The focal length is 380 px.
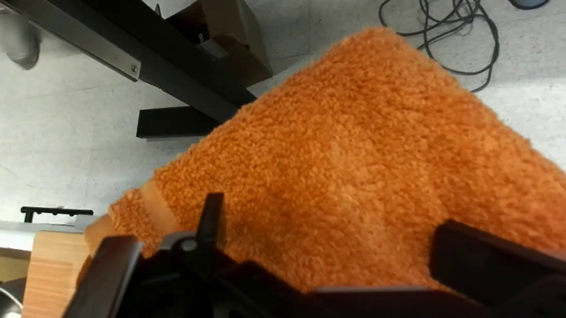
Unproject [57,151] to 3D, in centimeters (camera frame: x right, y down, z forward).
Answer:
(-63.9, -2.2, 103.7)

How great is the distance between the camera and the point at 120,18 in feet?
1.34

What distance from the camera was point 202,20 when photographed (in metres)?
0.69

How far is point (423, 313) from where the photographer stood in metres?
0.08

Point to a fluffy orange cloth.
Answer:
[364,148]

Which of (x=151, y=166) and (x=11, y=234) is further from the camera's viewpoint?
(x=151, y=166)

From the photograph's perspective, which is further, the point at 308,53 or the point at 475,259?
the point at 308,53

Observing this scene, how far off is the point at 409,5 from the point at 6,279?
78.3 centimetres

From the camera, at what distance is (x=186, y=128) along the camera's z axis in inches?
33.52

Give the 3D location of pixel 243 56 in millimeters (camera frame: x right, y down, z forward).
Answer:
(-77, -198, 722)

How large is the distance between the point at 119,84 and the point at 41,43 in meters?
0.39

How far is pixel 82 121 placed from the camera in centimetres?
102.3

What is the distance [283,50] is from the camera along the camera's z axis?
0.84 meters

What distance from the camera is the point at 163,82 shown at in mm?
554

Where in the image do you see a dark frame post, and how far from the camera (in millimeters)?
[170, 56], 492 millimeters

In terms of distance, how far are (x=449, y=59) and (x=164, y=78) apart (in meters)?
0.52

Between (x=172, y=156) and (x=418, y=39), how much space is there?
59.6cm

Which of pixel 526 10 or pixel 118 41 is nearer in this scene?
pixel 118 41

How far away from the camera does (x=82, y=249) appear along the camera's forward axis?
0.21 m
